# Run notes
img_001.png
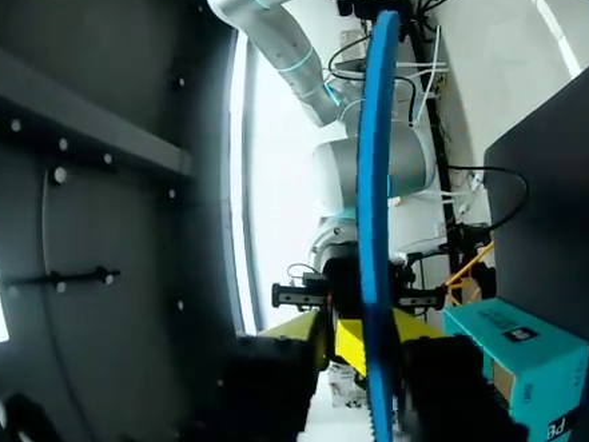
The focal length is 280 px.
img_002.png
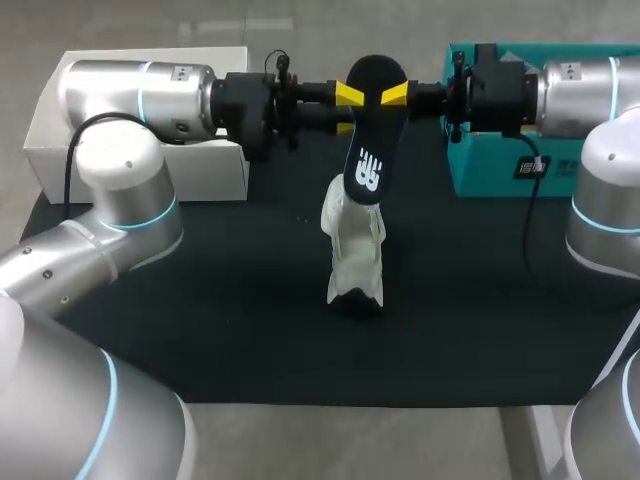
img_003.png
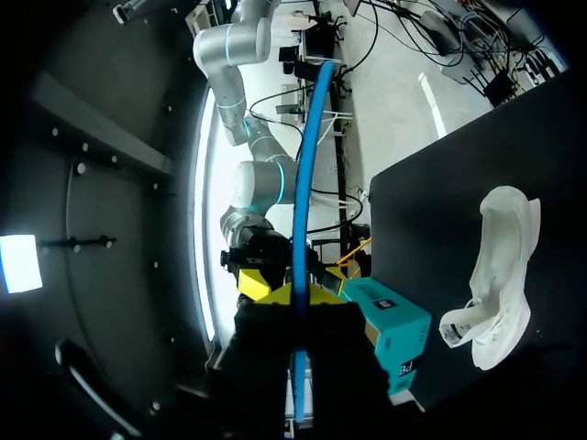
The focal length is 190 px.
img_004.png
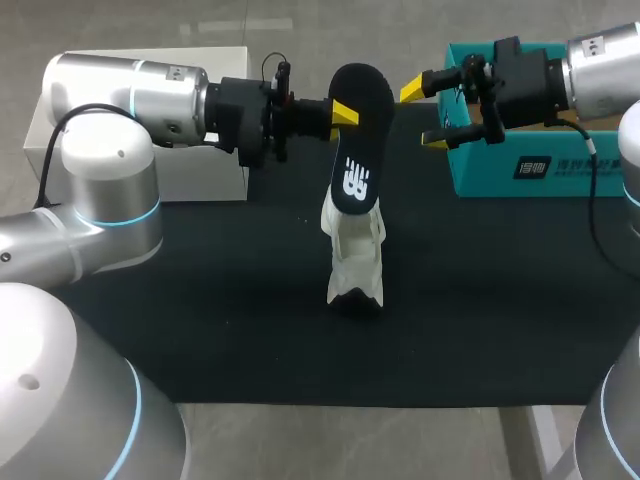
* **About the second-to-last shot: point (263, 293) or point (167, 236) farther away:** Point (167, 236).
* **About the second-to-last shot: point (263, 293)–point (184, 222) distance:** 322 centimetres.
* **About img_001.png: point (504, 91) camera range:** 139 centimetres.
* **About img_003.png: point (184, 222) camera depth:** 281 centimetres.
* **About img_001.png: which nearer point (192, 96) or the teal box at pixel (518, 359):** The teal box at pixel (518, 359).
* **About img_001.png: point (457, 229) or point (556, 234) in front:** Point (556, 234).
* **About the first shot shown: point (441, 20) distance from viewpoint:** 211 centimetres.
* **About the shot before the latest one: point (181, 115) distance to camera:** 285 centimetres.
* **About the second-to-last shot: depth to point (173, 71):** 250 centimetres.
